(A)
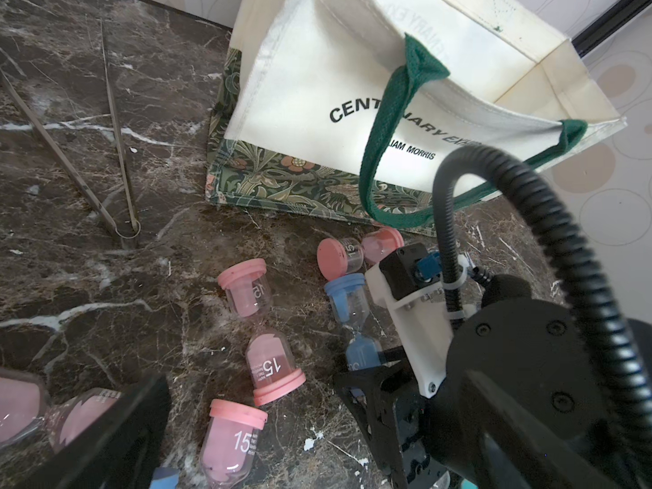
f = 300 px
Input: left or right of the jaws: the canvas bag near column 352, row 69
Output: Right
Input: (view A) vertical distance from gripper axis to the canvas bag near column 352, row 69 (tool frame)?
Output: Up 81 mm
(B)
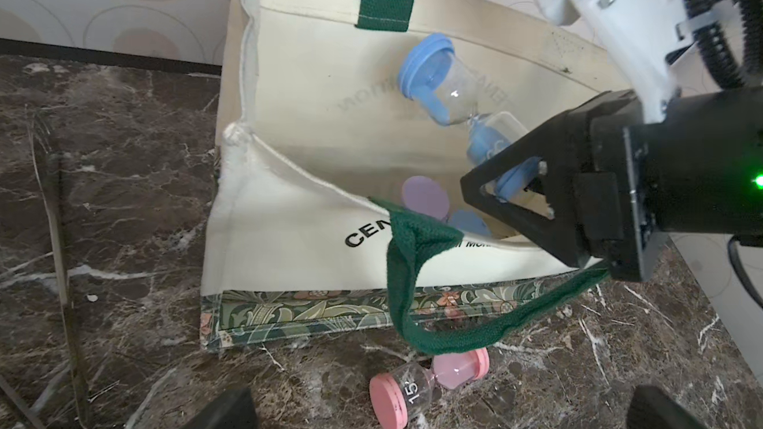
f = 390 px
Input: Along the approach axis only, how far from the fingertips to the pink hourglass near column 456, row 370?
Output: Approximately 171 mm
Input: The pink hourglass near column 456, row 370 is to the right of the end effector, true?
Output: Yes
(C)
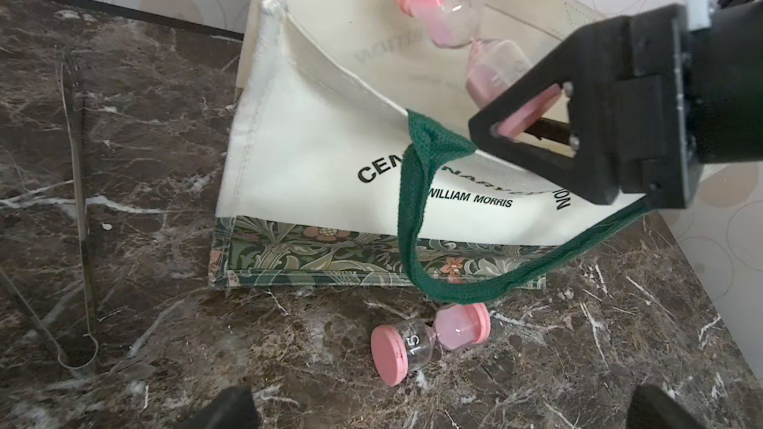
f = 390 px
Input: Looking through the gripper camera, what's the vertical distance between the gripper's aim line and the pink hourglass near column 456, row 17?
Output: Up 68 mm
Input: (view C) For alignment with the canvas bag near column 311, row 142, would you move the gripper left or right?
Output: Left
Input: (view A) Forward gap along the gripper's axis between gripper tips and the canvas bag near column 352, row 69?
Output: Approximately 171 mm
